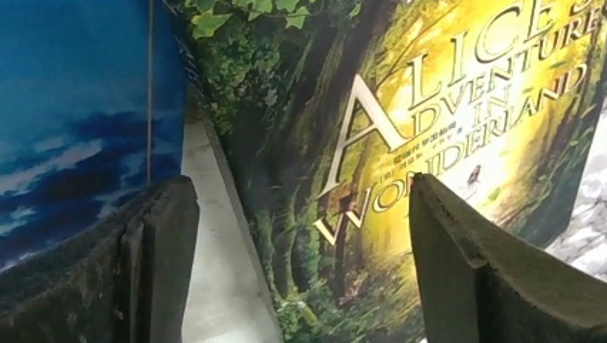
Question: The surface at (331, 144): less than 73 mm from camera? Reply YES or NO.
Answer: NO

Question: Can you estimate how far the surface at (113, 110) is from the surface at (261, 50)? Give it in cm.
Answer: My estimate is 3.4 cm.

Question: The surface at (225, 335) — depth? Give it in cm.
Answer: Somewhere near 24.2 cm.

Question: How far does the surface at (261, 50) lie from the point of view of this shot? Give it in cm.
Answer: Maybe 12.5 cm.

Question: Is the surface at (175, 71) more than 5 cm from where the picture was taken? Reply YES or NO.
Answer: YES

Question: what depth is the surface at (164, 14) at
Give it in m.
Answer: Depth: 0.122 m.

